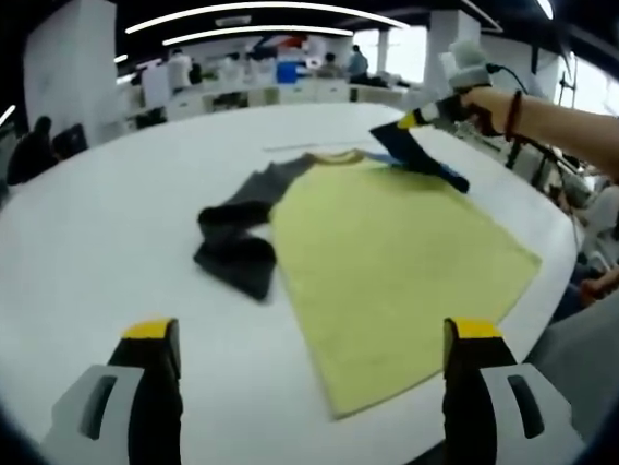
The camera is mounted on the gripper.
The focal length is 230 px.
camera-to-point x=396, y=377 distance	15.4 cm
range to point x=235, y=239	25.0 cm
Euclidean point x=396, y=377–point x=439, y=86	474.5 cm
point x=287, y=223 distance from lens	29.9 cm
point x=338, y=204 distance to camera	33.4 cm
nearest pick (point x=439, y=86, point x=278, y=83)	Point x=278, y=83
